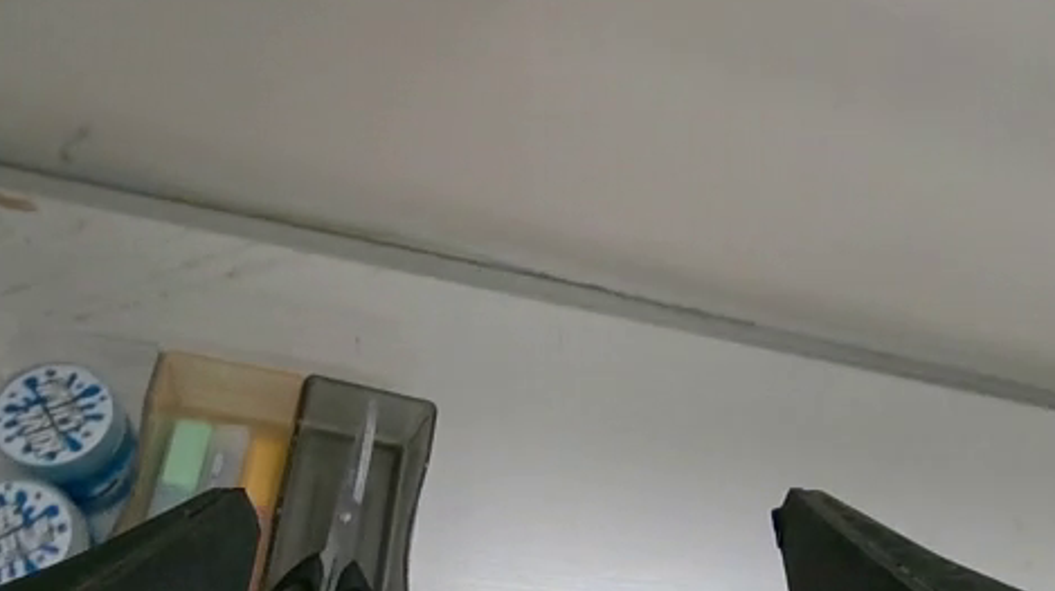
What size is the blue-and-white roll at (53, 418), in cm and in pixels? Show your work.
Real size ~ 7.9 cm
Edge pixels: (6, 386), (134, 473)
Size in pixels = sqrt((134 - 6)**2 + (473 - 386)**2) = 155 px
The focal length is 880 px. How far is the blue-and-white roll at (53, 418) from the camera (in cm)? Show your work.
Depth = focal length * real size / size in pixels = 880 * 7.9 / 155 = 44.9 cm
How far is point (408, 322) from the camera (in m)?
0.629
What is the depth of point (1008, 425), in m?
0.762
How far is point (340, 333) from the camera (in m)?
0.610
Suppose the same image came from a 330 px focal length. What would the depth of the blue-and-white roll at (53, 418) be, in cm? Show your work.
Depth = focal length * real size / size in pixels = 330 * 7.9 / 155 = 16.8 cm
